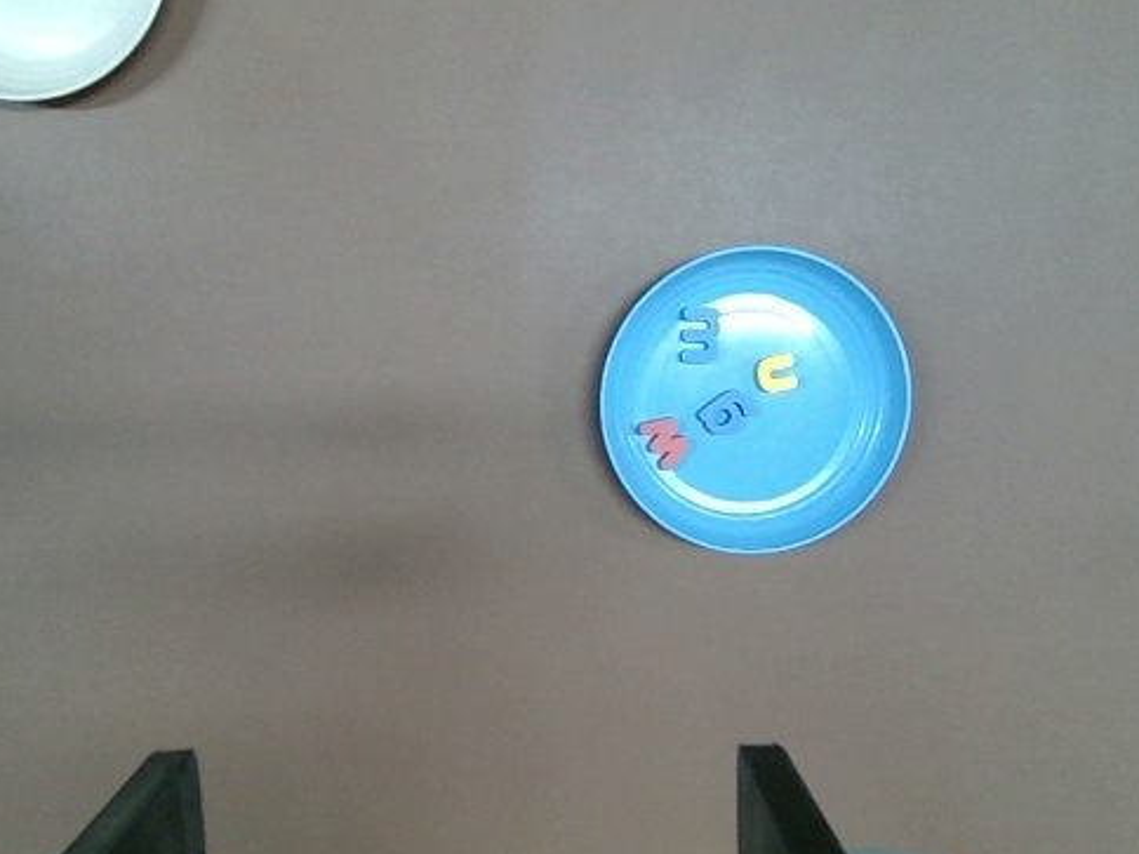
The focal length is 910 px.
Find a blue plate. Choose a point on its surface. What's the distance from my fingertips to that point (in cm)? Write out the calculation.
Where the fingertips would meet: pixel (472, 761), depth ≈ 16.4 cm
Blue plate: pixel (754, 384), depth ≈ 59.7 cm
Forward = object depth - fingertip depth = 59.7 - 16.4 = 43.3 cm
Right of the fingertips ≈ 15.6 cm
Down from the fingertips ≈ -8.9 cm
Distance = √(forward² + right² + down²) = √(43.3² + 15.6² + (-8.9)²) = 46.9 cm
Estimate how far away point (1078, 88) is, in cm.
56.8
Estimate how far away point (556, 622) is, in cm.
63.0
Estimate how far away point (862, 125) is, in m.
0.575
